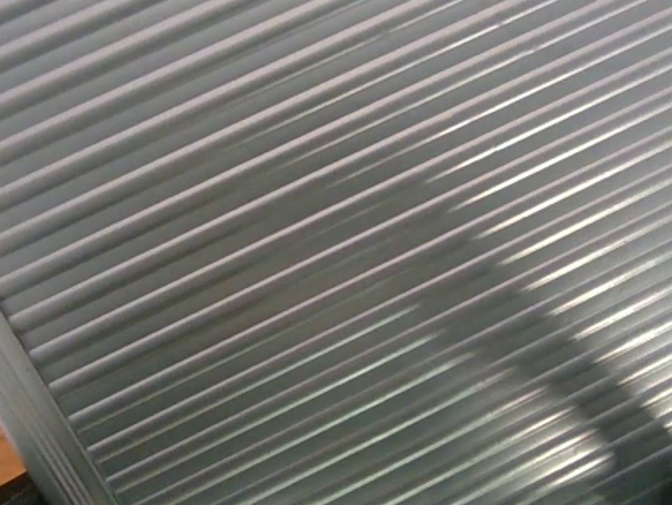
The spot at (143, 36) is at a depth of 8.4 cm.
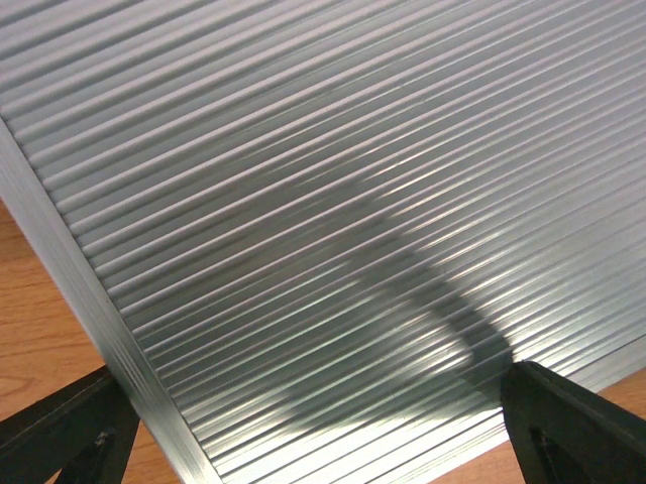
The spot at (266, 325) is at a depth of 8.7 cm.
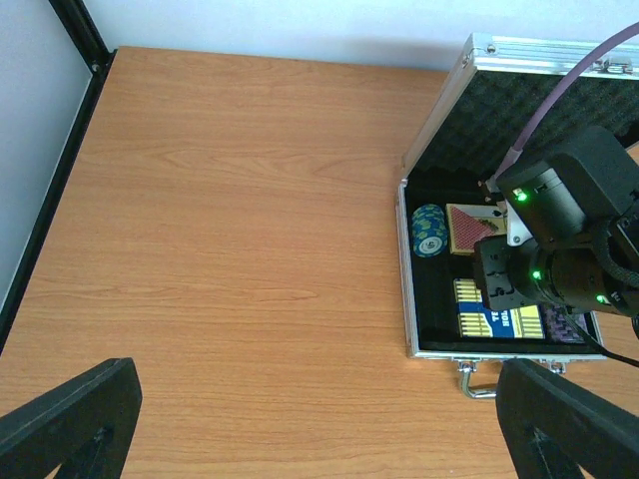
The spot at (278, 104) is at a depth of 56.2 cm.
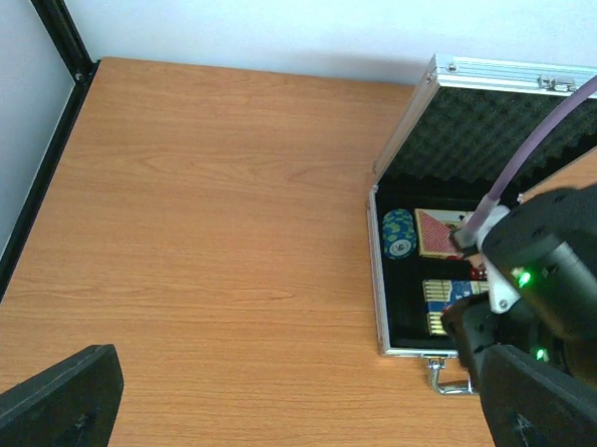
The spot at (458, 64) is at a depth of 32.2 cm.
